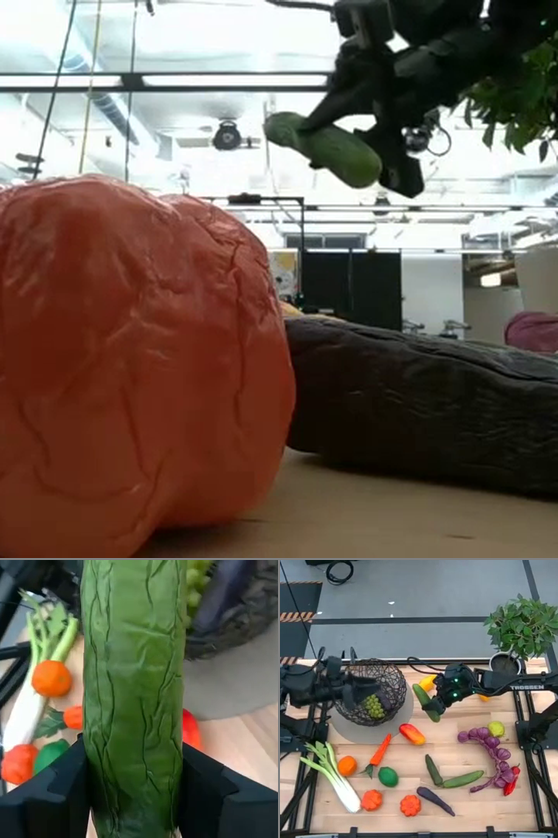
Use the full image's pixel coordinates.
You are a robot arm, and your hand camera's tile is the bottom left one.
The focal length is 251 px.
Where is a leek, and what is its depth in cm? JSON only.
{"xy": [24, 713], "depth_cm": 50.3}
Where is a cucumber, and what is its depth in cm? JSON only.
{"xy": [132, 691], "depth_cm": 7.1}
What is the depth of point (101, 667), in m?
0.073
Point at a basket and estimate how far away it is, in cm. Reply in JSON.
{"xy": [248, 606], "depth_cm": 18.4}
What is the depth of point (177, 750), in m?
0.078
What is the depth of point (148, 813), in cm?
7.9
